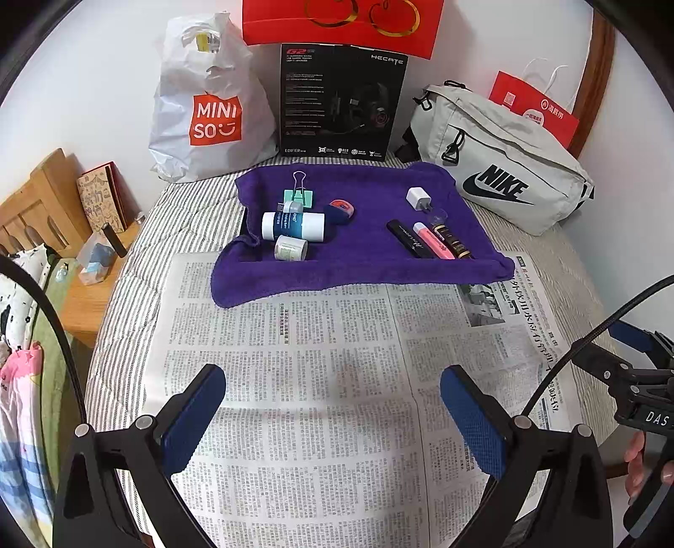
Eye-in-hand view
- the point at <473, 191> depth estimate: 0.399 metres
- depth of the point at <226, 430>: 0.194 metres
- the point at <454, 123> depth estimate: 0.342 metres
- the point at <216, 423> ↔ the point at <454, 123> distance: 0.539 metres
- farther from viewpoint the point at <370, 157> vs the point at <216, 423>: the point at <370, 157>
